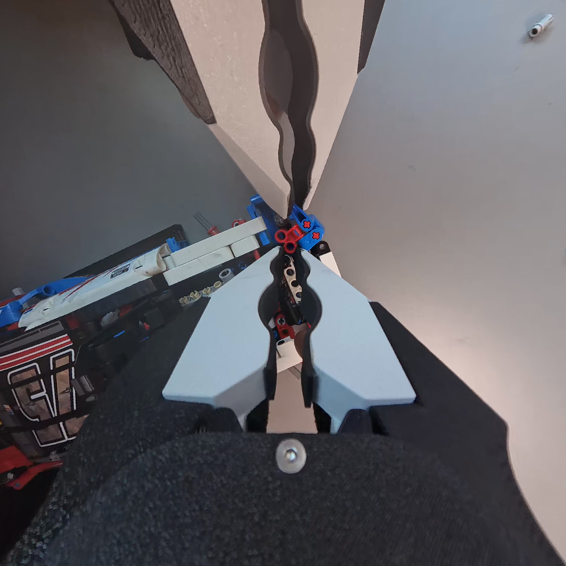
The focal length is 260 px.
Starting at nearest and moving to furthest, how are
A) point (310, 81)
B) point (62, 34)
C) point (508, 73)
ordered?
point (310, 81) → point (508, 73) → point (62, 34)

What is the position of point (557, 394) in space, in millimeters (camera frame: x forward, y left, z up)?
(182, -198, -80)

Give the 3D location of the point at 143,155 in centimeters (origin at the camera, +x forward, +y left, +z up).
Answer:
(17.6, 9.4, 8.7)

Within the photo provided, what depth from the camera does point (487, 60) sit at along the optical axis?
0.141m

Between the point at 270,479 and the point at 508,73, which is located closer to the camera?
the point at 270,479

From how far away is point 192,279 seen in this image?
158mm

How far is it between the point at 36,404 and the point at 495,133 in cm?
30.1

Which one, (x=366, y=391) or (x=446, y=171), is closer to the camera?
(x=366, y=391)

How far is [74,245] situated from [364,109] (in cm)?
22.3

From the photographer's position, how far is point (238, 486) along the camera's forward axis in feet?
0.155

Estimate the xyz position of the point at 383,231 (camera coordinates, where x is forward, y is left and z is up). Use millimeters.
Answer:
(170, -67, 35)

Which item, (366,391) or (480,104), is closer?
(366,391)

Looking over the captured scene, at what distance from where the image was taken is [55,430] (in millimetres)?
147

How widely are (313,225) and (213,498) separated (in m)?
0.126

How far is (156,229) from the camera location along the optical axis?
7.38 inches

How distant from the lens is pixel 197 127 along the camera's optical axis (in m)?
0.167

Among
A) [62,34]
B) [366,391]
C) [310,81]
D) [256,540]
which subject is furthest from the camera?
[62,34]

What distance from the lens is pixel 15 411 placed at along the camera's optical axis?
0.150 meters

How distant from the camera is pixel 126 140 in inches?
6.86

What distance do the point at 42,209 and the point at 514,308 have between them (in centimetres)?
34.0

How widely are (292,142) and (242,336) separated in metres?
0.129

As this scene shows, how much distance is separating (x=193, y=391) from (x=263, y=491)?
2.9 cm

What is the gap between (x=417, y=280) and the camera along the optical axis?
17.5 cm
